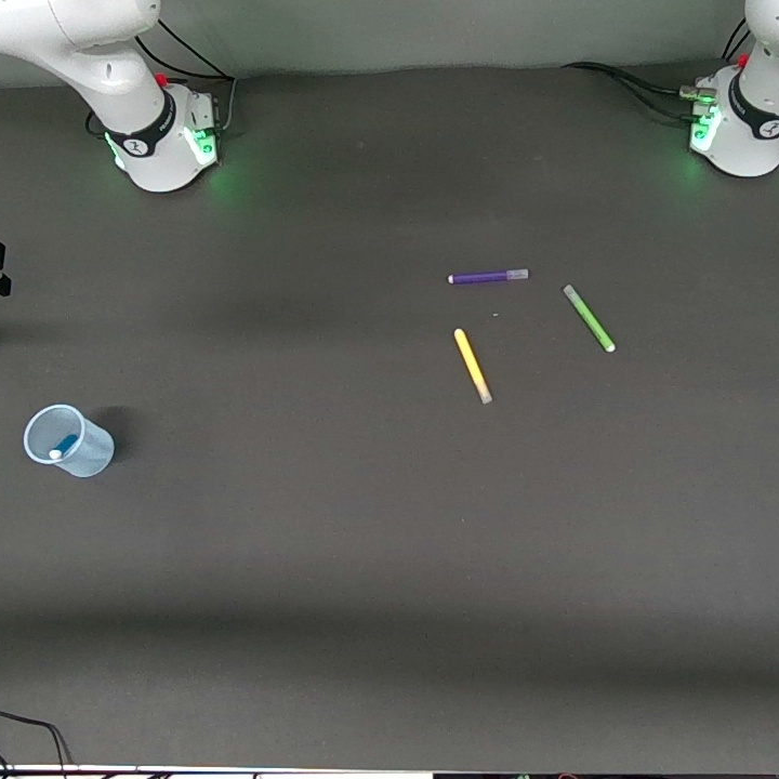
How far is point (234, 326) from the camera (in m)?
1.168
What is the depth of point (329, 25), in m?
1.263
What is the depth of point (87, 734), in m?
0.962
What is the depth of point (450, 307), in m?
1.163
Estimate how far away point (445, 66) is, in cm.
132.5
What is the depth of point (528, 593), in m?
1.001
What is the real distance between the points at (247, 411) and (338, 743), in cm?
50.0
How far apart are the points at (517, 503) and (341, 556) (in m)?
0.271
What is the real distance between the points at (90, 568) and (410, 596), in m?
0.472
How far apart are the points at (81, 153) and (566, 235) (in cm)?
90.2
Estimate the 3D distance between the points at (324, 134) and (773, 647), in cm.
110.4
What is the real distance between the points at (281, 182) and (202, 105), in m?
0.223
